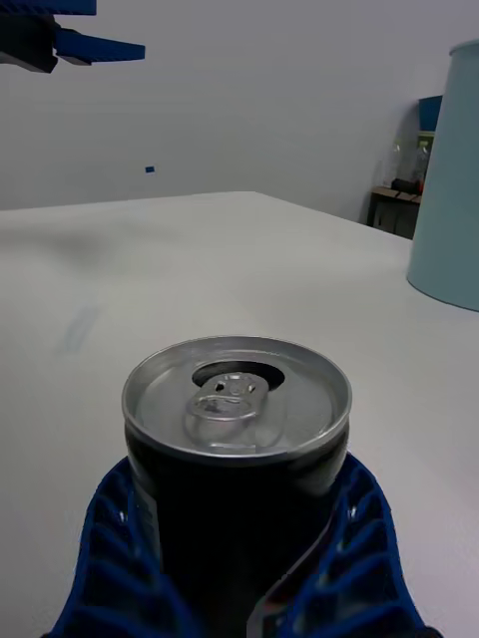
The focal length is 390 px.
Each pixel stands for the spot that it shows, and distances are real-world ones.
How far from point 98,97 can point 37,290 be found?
99.0cm

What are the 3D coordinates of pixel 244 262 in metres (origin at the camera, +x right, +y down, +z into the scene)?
(0.012, -0.073, 0.481)

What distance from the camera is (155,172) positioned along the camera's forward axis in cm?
130.8

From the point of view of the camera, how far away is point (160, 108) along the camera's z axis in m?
1.23

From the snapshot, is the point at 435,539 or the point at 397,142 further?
the point at 397,142

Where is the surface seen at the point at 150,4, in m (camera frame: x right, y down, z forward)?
(-0.242, -0.904, 1.101)

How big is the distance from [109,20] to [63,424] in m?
1.26

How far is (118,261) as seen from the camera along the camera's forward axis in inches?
18.69

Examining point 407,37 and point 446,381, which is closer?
point 446,381

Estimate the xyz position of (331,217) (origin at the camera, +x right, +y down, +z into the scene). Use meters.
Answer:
(0.174, -0.189, 0.710)

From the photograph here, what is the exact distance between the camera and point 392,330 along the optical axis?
33.5 centimetres

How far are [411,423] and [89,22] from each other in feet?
4.28

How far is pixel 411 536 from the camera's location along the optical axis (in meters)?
0.17

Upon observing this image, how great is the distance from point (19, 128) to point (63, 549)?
1.23 m

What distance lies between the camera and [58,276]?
43.0 cm

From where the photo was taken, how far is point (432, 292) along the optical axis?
1.306ft

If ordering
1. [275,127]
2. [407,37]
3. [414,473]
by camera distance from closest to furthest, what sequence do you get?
[414,473] → [275,127] → [407,37]

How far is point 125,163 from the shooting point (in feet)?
4.10

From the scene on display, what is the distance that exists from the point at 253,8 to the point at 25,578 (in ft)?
5.13

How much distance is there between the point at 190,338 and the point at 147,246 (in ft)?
0.85

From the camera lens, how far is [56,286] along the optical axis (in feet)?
1.33

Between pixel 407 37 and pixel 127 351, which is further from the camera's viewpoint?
pixel 407 37

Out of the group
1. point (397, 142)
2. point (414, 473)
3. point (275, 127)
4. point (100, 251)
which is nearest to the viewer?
point (414, 473)
